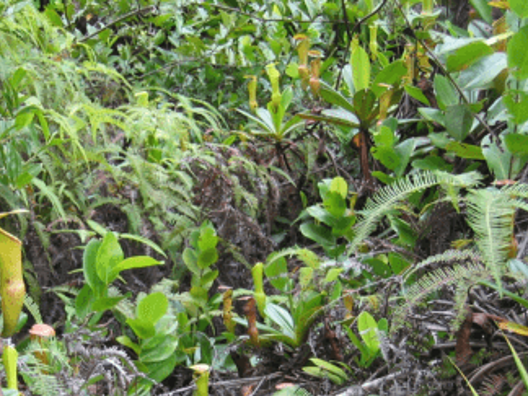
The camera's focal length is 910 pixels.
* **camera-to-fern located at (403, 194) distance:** 1.53 metres
